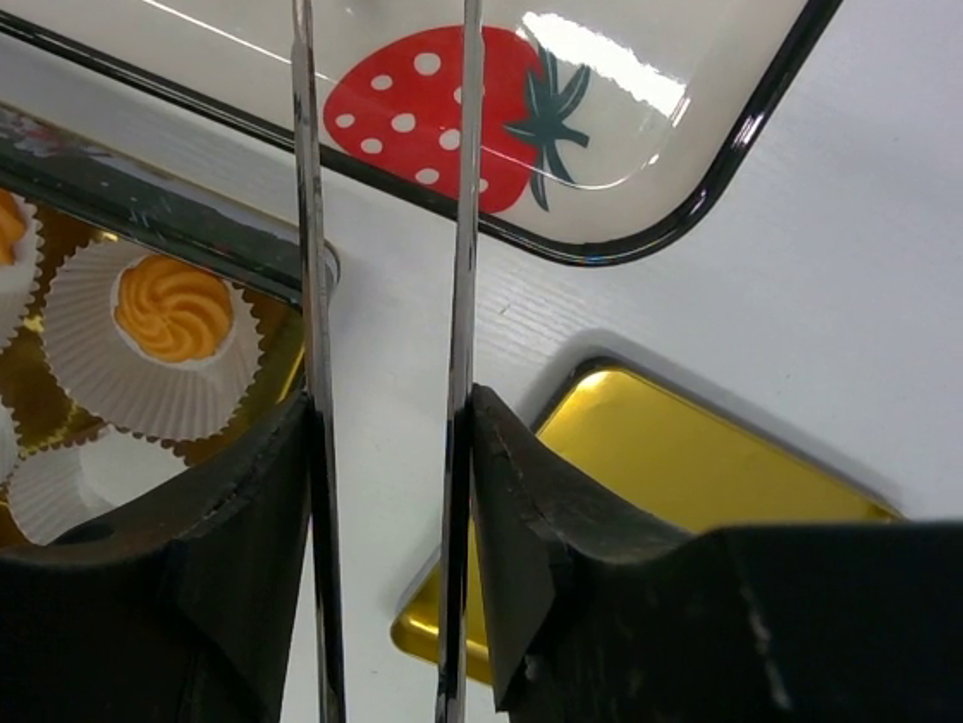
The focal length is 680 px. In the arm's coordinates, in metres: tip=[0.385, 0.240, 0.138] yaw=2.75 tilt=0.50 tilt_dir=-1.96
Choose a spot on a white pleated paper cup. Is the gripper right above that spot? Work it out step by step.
White pleated paper cup: pixel (190, 400)
Where the gripper would land: (401, 260)
Error right in the picture: about -0.079 m
Error up in the picture: about -0.049 m
Picture right, in the arm's axes = (cos(yaw), sin(yaw)) = (cos(2.75), sin(2.75)) = (-0.924, 0.382)
Picture up, in the arm's axes = (-sin(yaw), cos(yaw)) = (-0.382, -0.924)
Move = error right * picture right + error up * picture up = -0.079 * (-0.924, 0.382) + (-0.049) * (-0.382, -0.924) = (0.092, 0.015) m
New position = tip + move = (0.385, 0.240) + (0.092, 0.015) = (0.477, 0.255) m
Distance to move = sqrt(0.092^2 + 0.015^2) = 0.093 m
Lined up (within 0.02 m)? 0.093 >= 0.02, so no
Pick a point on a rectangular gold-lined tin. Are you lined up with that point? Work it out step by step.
Rectangular gold-lined tin: pixel (662, 451)
Where the gripper would land: (401, 260)
Error right in the picture: about 0.107 m
Error up in the picture: about -0.084 m
Picture right, in the arm's axes = (cos(yaw), sin(yaw)) = (cos(2.75), sin(2.75)) = (-0.924, 0.382)
Picture up, in the arm's axes = (-sin(yaw), cos(yaw)) = (-0.382, -0.924)
Move = error right * picture right + error up * picture up = 0.107 * (-0.924, 0.382) + (-0.084) * (-0.382, -0.924) = (-0.067, 0.118) m
New position = tip + move = (0.385, 0.240) + (-0.067, 0.118) = (0.318, 0.358) m
Distance to move = sqrt((-0.067)^2 + 0.118^2) = 0.136 m
Lined up (within 0.02 m)? 0.136 >= 0.02, so no
